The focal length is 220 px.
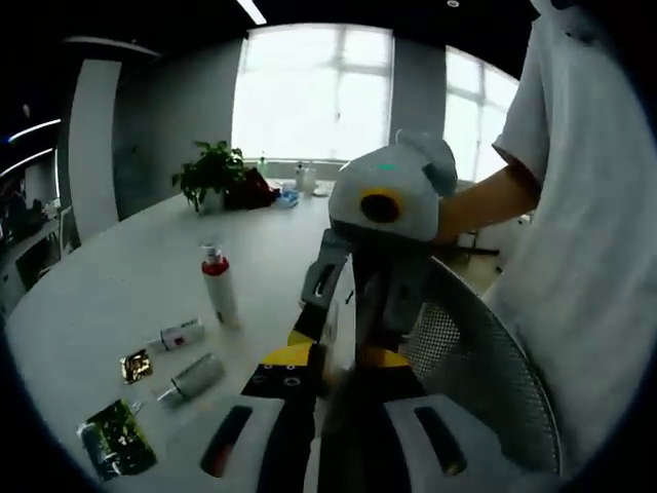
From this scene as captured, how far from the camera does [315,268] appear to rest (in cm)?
15.8

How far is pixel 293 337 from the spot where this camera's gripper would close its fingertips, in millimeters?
28

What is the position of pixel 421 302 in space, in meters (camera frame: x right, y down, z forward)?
(0.062, 0.039, 0.139)

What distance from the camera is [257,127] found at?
2.11m

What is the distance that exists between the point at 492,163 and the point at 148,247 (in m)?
3.36

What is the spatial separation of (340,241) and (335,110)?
238.1 cm

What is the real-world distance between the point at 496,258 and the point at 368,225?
332.6 centimetres

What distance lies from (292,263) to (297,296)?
13.9 cm

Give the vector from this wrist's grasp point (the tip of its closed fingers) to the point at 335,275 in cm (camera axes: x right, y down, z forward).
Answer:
(0.4, -2.9, 2.9)

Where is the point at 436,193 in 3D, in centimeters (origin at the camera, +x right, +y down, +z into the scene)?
(6.6, -3.3, 12.3)

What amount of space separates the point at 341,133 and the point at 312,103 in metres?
0.48

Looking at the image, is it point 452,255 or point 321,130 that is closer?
point 321,130

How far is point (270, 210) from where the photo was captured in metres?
0.98

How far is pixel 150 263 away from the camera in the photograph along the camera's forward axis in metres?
0.48

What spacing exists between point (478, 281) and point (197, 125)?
12.287 ft

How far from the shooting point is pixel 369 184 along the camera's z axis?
0.393 feet

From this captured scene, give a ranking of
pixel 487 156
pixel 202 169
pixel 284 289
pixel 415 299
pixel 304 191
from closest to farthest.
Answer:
pixel 415 299, pixel 284 289, pixel 202 169, pixel 304 191, pixel 487 156

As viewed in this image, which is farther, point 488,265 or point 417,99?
point 488,265

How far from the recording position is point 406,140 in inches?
5.48

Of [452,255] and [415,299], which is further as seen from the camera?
[452,255]

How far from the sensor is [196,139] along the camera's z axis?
2055 millimetres

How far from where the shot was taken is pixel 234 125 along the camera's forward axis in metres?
2.08

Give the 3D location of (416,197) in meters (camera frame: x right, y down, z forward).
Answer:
(0.048, -0.028, 0.116)

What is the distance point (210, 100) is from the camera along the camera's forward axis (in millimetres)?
1869

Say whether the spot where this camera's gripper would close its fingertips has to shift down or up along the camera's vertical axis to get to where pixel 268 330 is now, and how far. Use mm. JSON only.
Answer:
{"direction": "down", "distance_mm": 96}

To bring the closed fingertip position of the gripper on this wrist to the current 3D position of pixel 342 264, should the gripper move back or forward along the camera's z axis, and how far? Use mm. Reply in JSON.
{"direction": "forward", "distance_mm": 33}

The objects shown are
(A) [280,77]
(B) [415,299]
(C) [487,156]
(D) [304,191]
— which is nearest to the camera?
(B) [415,299]
